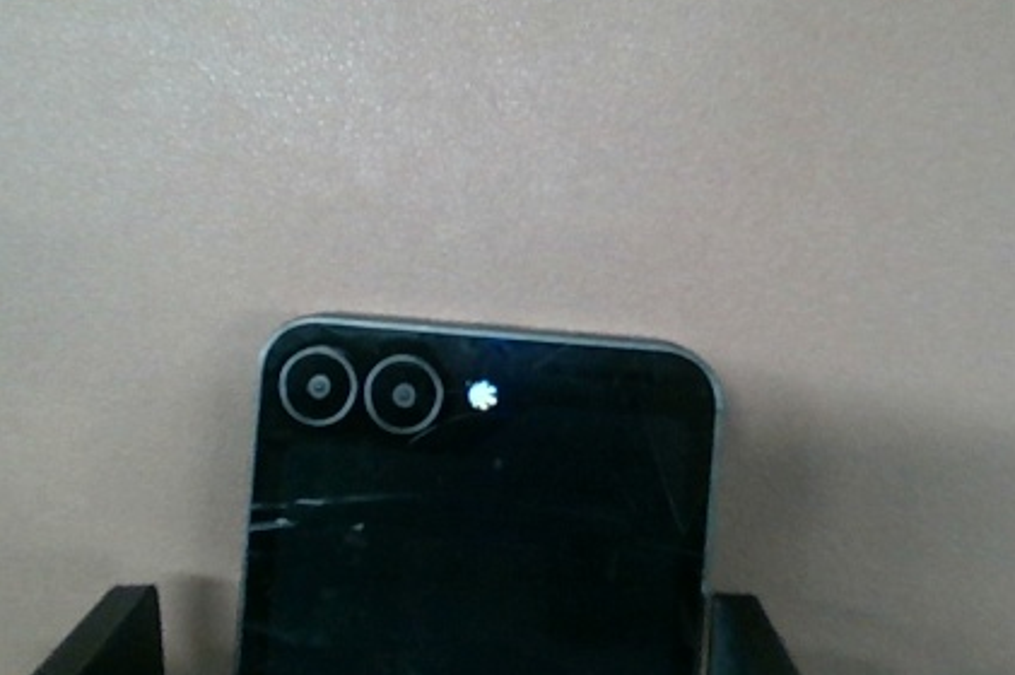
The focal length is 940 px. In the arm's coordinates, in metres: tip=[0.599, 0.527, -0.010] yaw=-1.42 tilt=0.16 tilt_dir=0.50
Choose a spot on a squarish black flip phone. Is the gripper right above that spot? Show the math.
Squarish black flip phone: at (476, 587)
Spot straight below the gripper: (443, 615)
Error right in the picture ~ 0.008 m
Error up in the picture ~ 0.011 m
Picture right, in the arm's axes = (cos(yaw), sin(yaw)) = (cos(-1.42), sin(-1.42)) = (0.150, -0.989)
Picture up, in the arm's axes = (-sin(yaw), cos(yaw)) = (0.989, 0.150)
Move = error right * picture right + error up * picture up = 0.008 * (0.150, -0.989) + 0.011 * (0.989, 0.150) = (0.012, -0.006) m
New position = tip + move = (0.599, 0.527) + (0.012, -0.006) = (0.611, 0.521) m
Distance to move = sqrt(0.012**2 + (-0.006)**2) = 0.013 m
Lined up (within 0.02 m)? 0.013 < 0.02, so yes
